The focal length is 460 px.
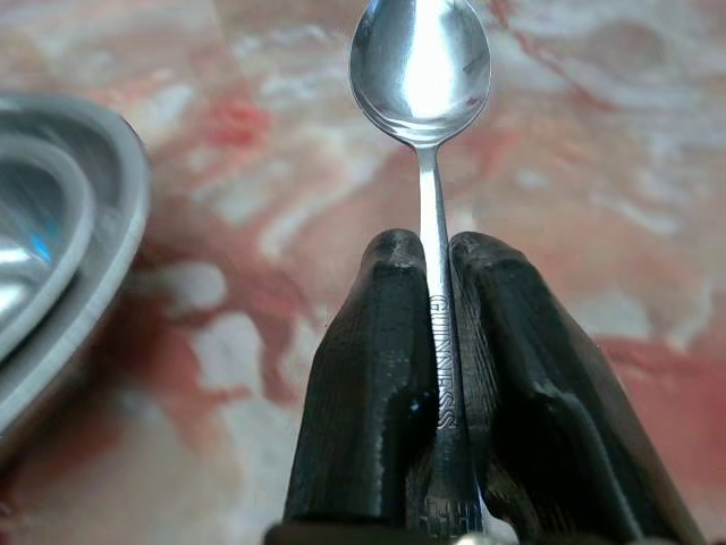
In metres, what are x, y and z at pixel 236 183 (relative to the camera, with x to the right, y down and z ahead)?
(-0.057, -0.037, 0.205)

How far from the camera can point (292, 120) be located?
0.234m

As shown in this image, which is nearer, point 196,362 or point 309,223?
point 196,362

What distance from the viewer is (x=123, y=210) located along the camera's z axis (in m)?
0.128

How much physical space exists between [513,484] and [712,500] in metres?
0.080

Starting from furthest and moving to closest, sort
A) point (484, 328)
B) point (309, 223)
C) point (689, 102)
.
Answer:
point (689, 102) → point (309, 223) → point (484, 328)

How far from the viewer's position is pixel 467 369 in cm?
7.1

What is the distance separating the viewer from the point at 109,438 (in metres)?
0.128

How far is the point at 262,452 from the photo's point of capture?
121 mm

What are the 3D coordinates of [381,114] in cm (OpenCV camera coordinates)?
(0.5, -4.3, 13.0)

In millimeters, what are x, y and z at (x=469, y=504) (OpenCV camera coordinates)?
(15, 35, 66)

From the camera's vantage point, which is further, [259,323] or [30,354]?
[259,323]

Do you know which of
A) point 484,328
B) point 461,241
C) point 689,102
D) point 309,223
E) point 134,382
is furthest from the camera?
point 689,102

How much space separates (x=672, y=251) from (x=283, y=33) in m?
0.265

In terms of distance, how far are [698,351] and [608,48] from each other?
7.98 inches

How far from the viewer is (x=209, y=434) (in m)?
0.126

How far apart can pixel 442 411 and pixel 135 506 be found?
9.1 centimetres

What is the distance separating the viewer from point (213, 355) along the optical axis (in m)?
0.144

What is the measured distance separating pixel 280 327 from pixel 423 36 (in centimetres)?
9.7

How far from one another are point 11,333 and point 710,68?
12.48 inches

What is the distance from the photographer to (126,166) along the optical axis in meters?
0.142

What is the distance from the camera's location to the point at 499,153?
0.209 m

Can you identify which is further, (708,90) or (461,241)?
(708,90)
